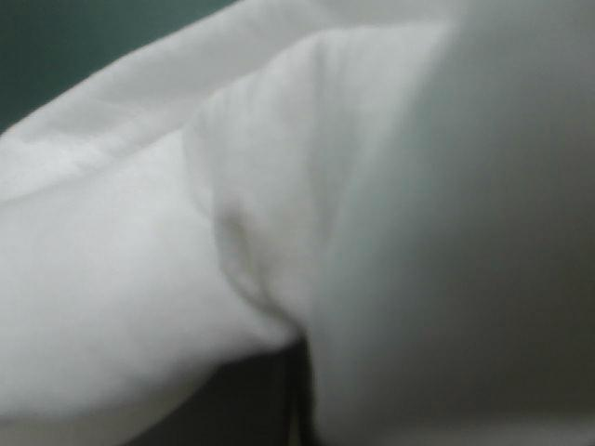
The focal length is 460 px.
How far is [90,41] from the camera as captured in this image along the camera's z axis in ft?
0.379

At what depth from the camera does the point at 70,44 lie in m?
0.115

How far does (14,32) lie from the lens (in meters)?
0.114

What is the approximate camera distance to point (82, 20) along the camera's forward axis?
0.376ft

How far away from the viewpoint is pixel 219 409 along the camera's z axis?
0.067 m
